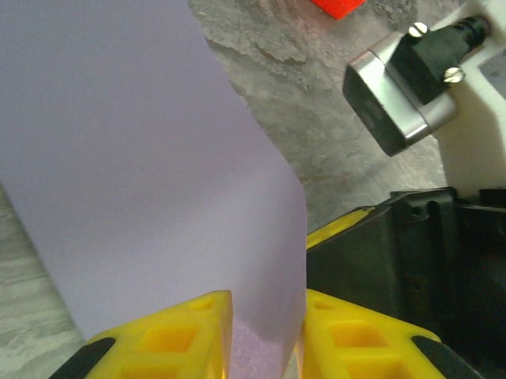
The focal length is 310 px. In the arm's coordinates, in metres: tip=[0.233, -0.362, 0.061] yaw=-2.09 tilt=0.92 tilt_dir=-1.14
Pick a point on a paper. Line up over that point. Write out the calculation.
Paper: at (155, 199)
Going straight down, the gripper lands at: (196, 297)
Error right in the picture: about -0.020 m
Error up in the picture: about 0.038 m
Picture right, in the arm's axes = (cos(yaw), sin(yaw)) = (cos(-2.09), sin(-2.09)) = (-0.496, -0.868)
Picture up, in the arm's axes = (-sin(yaw), cos(yaw)) = (0.868, -0.496)
Move = error right * picture right + error up * picture up = -0.020 * (-0.496, -0.868) + 0.038 * (0.868, -0.496) = (0.043, -0.001) m
Goal = tip + move = (0.233, -0.362) + (0.043, -0.001) = (0.276, -0.363) m
Distance to move = sqrt(0.043^2 + (-0.001)^2) = 0.043 m
Already lined up (within 0.02 m)? 0.043 >= 0.02, so no
